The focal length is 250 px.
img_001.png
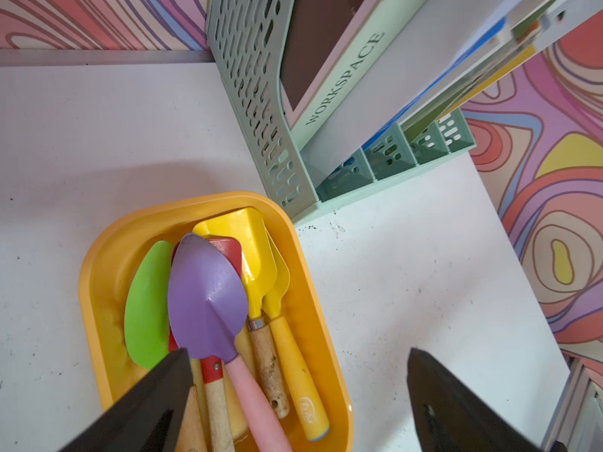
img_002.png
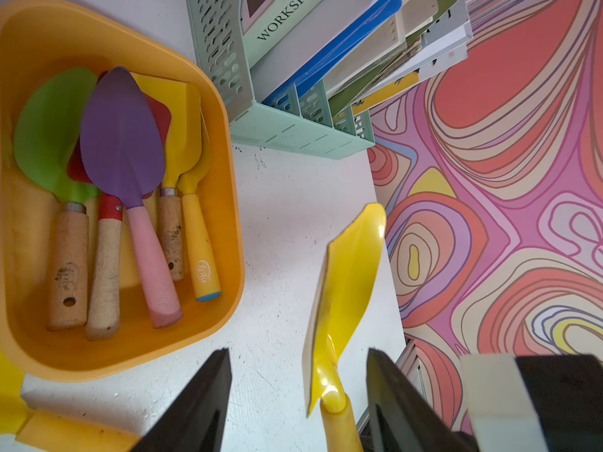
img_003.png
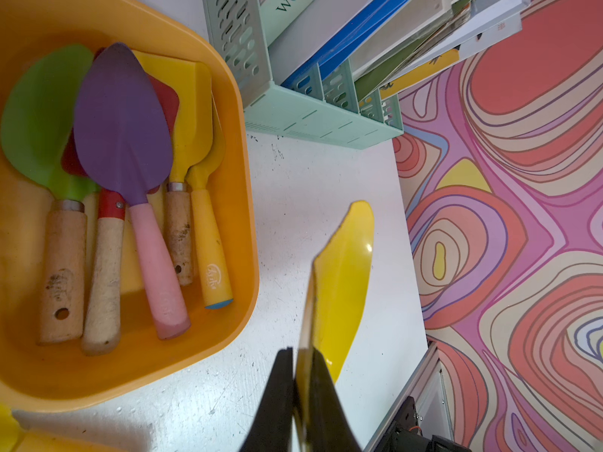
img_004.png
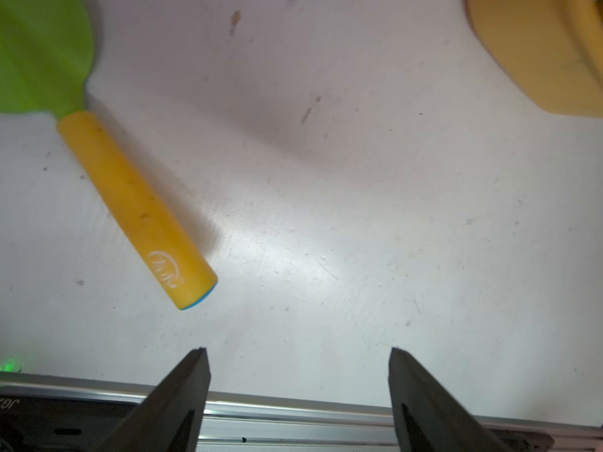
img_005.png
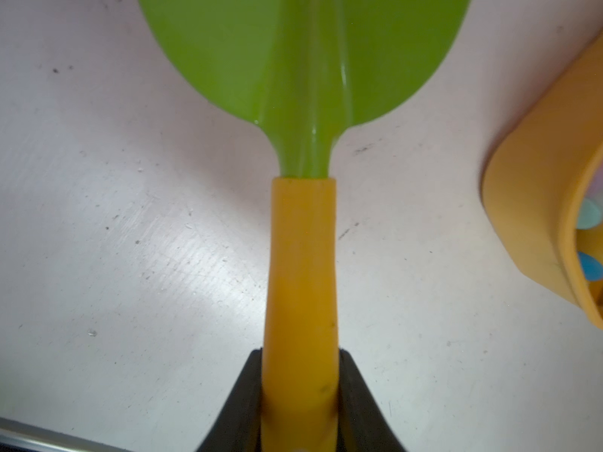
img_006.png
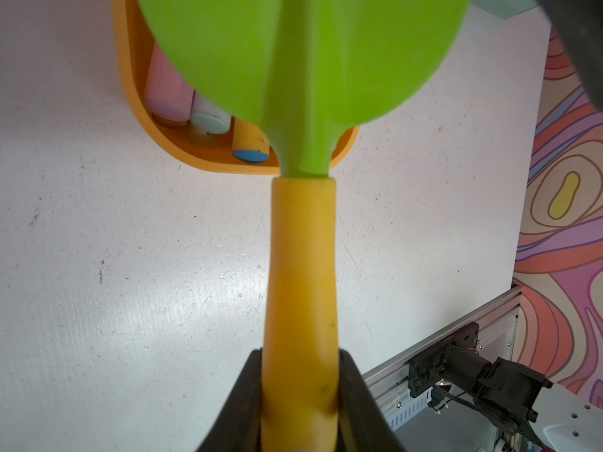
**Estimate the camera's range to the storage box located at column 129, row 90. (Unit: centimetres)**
13.0 centimetres

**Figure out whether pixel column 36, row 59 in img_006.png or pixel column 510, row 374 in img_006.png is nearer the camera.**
Pixel column 36, row 59 in img_006.png

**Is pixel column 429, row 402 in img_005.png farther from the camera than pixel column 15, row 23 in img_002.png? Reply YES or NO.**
YES

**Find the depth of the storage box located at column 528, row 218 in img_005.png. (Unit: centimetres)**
15.9 centimetres

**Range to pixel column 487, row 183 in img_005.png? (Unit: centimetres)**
18.4 centimetres

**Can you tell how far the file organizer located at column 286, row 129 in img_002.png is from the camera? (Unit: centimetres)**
34.8 centimetres

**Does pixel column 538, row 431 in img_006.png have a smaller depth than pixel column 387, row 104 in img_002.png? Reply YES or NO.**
YES

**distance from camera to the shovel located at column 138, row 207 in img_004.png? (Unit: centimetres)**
11.9 centimetres

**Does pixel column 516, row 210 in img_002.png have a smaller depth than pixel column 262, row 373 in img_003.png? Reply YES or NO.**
NO

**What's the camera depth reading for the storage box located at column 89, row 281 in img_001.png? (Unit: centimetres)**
16.2 centimetres

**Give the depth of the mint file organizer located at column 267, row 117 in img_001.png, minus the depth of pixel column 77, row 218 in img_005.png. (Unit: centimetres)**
13.0 centimetres

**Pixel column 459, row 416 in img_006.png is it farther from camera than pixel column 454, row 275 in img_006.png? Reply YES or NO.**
YES

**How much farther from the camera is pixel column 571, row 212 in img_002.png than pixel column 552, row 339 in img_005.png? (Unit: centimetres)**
22.9 centimetres

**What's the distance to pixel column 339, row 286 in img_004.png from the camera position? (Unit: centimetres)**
20.4 centimetres

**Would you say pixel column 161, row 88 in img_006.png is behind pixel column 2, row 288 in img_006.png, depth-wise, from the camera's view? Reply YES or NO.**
NO

